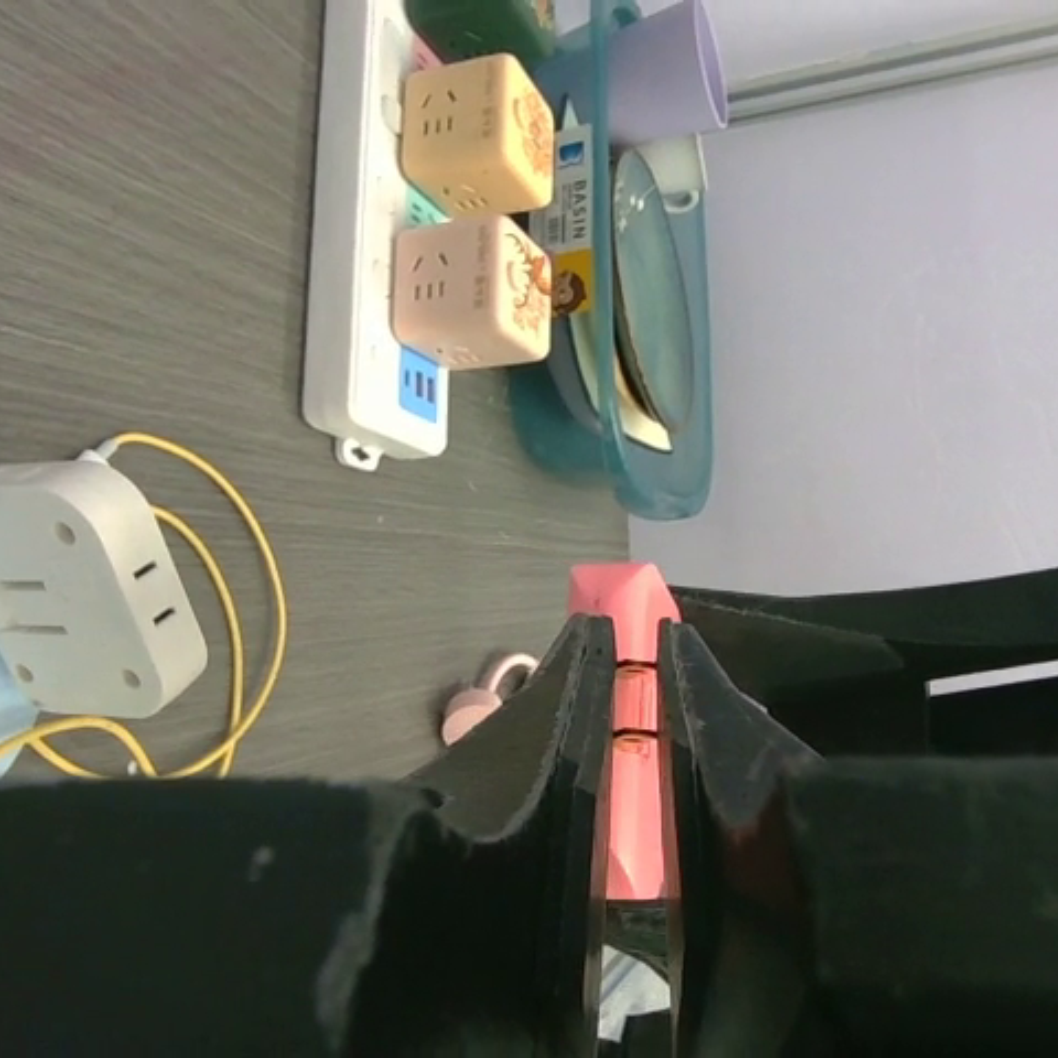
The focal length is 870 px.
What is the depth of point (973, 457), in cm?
74.5
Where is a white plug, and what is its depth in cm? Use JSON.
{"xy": [62, 560], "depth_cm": 19.9}
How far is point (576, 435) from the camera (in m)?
0.573
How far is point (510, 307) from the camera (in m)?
0.393
